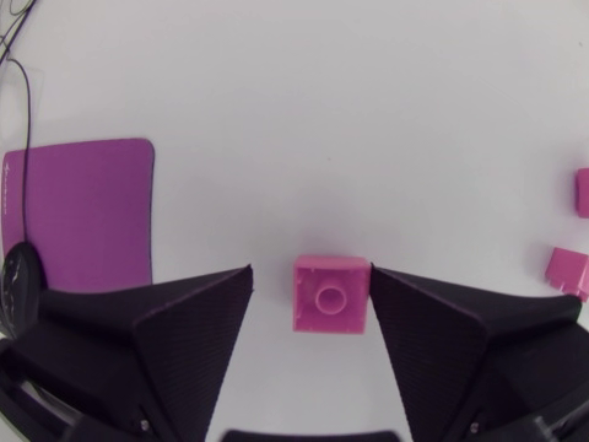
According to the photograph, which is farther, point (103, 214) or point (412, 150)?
point (103, 214)

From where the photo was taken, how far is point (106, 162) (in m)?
0.145

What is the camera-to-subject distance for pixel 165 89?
0.139m

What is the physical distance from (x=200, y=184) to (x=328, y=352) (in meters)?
0.113

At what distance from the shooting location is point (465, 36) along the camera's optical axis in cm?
11.2

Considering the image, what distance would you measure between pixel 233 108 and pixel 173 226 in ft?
0.235

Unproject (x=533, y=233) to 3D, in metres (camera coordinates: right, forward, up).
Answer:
(0.137, 0.117, -0.011)

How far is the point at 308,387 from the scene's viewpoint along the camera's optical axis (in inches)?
5.59

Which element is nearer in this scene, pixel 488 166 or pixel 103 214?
pixel 488 166

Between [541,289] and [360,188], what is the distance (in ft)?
0.445

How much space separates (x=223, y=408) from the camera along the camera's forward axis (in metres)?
0.152

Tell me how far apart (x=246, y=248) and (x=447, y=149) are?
0.114 metres

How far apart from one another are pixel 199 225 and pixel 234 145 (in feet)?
0.150

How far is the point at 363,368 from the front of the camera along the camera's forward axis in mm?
137

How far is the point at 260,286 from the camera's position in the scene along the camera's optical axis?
140mm

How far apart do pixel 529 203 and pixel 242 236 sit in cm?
16.1

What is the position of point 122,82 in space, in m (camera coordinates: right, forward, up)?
(-0.118, 0.144, 0.089)

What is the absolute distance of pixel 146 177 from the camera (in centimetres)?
14.2

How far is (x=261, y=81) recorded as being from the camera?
5.17 inches

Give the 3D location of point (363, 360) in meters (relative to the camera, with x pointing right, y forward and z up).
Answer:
(0.037, 0.136, -0.077)
